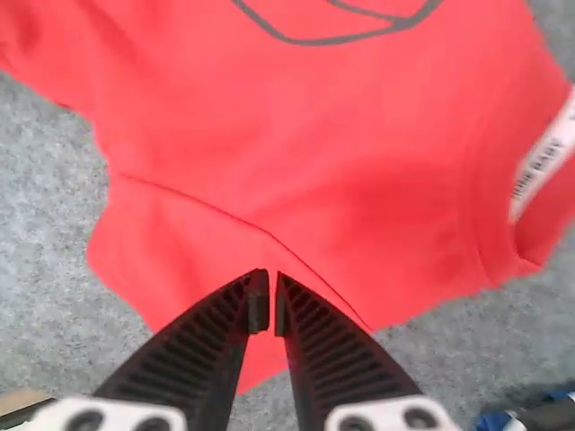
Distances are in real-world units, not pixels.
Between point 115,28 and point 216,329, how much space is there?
0.122 metres

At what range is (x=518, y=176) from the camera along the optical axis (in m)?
0.167

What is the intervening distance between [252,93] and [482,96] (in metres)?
0.092

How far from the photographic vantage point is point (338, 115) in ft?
0.549

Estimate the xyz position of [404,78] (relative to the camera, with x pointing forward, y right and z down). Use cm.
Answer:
(16.2, 4.3, -5.5)

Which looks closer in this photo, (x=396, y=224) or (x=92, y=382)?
(x=396, y=224)

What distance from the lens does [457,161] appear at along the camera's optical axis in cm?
17.0

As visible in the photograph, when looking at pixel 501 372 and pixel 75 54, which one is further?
pixel 501 372

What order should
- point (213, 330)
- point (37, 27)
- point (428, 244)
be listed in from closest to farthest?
point (213, 330) < point (37, 27) < point (428, 244)

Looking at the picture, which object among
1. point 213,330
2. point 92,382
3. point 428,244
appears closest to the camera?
point 213,330

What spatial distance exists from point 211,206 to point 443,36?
11.7 centimetres

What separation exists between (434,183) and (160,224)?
0.401ft

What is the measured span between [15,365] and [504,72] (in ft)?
0.876

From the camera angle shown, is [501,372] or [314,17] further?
[501,372]

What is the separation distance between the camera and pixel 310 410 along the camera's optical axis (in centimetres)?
8.0

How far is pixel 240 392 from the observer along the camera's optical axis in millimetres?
219

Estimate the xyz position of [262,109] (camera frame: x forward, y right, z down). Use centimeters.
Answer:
(16.7, -1.4, -4.4)

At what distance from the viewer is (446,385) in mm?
221

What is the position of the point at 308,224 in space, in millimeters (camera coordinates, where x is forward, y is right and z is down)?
(183, 6, 4)

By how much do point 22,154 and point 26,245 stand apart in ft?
0.139

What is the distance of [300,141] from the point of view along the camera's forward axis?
0.171 metres

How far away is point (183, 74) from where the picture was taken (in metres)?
0.160

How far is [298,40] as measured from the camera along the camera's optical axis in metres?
0.158
